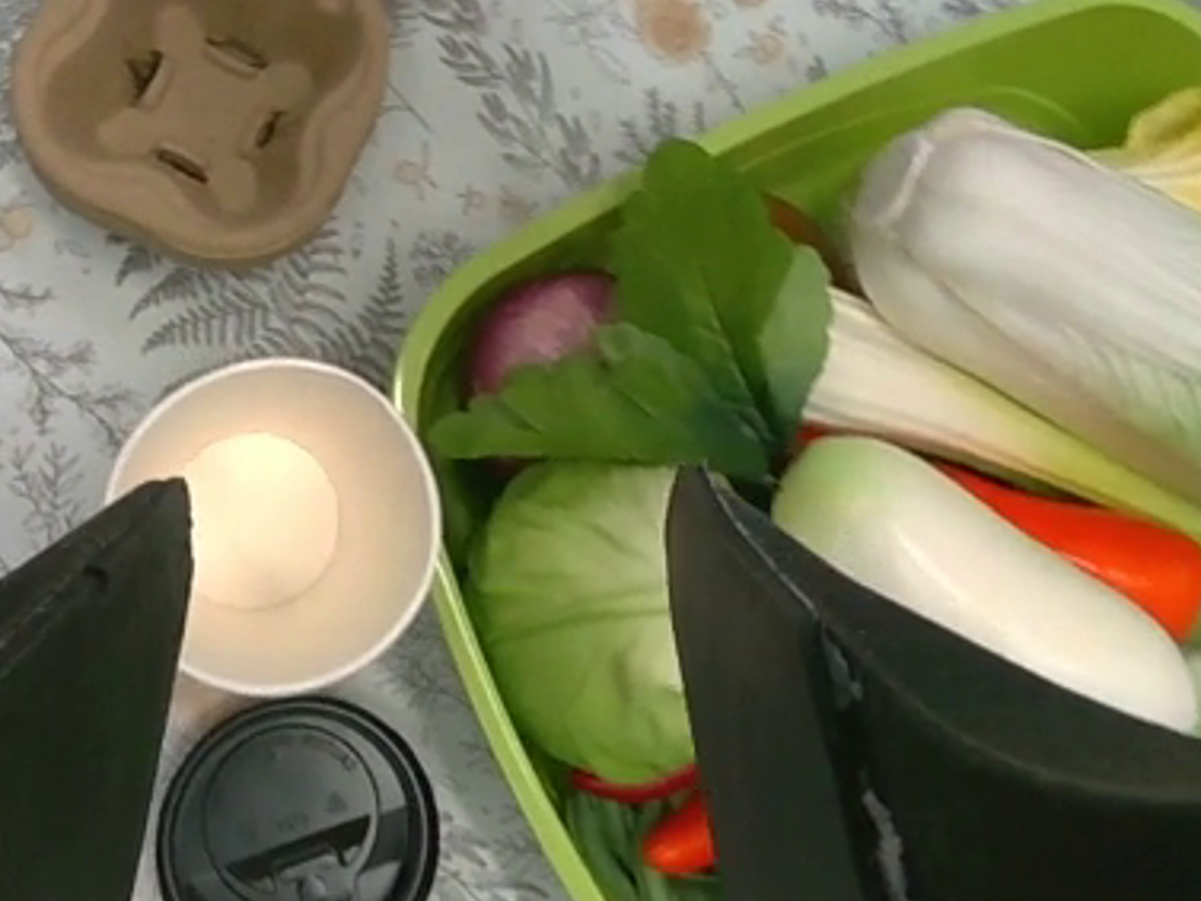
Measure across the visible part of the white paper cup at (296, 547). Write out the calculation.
Real size ≈ 8.7 cm
Edge pixels: (220, 371), (351, 672)
Size in the image = √((351 − 220)² + (672 − 371)²) = 328 px
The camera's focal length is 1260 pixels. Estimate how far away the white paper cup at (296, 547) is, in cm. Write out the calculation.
Distance from the camera = focal length × real size ÷ size in the image = 1260 × 8.7 ÷ 328 = 33.4 cm
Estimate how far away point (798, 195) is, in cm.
45.7
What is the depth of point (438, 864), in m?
0.43
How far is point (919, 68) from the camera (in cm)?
42.3
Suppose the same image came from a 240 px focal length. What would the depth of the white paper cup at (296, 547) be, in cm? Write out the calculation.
Distance from the camera = focal length × real size ÷ size in the image = 240 × 8.7 ÷ 328 = 6.4 cm
